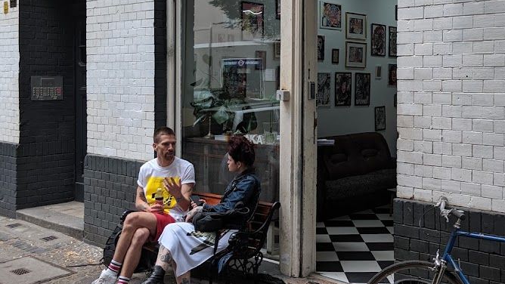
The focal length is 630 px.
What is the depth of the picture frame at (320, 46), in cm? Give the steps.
Edges: (320, 35), (320, 61)
True size ≈ 37.7 cm
Apparent size = 61 - 35 = 26 px
Depth = focal length * true size / apparent size = 630 * 37.7 / 26 = 913.5 cm
